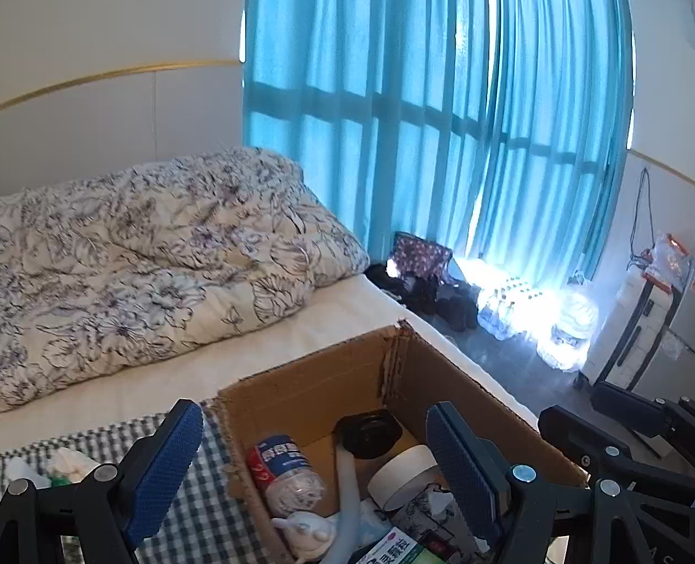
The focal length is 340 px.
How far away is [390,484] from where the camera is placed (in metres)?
0.286

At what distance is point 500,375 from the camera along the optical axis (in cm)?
144.9

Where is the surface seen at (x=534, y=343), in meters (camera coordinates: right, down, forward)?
(1.056, 0.315, 1.673)

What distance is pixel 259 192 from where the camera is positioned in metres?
0.748

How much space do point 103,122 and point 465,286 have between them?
192.1 cm

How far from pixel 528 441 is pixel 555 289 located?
197.8 cm

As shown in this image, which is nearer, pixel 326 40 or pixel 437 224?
pixel 326 40

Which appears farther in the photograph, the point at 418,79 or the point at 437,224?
the point at 437,224

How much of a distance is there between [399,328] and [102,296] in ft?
1.735

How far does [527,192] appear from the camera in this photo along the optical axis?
1916 millimetres

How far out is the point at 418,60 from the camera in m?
1.504

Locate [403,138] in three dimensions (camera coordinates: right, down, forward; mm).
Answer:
(315, -784, 1714)

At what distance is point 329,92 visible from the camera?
1332mm

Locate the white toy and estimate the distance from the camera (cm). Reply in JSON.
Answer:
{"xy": [308, 529], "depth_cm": 23.2}

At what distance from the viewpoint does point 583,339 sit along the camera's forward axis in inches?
53.56

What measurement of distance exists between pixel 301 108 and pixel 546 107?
149.1 cm

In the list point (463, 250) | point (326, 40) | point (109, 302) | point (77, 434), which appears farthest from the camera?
point (463, 250)

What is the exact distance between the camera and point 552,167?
170.9cm

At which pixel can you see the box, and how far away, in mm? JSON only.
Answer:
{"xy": [305, 394], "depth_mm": 344}
